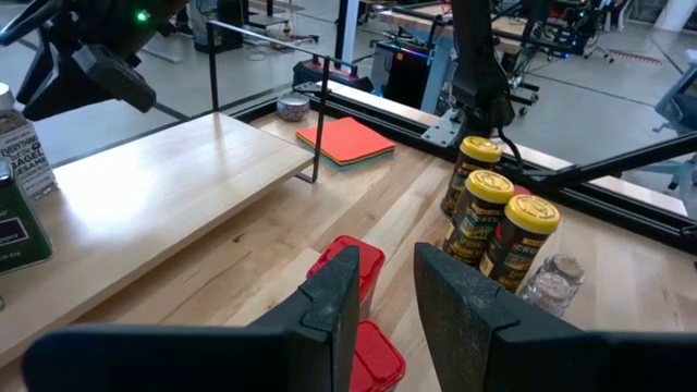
Query: Which half of a mirrored copy of this photo contains the green-lidded jar @ 25,244, left or right?
A: left
B: right
Result: B: right
Query: After a quarter turn counterclockwise, is the lid @ 534,213 below or above the green-lidded jar @ 25,244?
A: above
B: below
Result: A: above
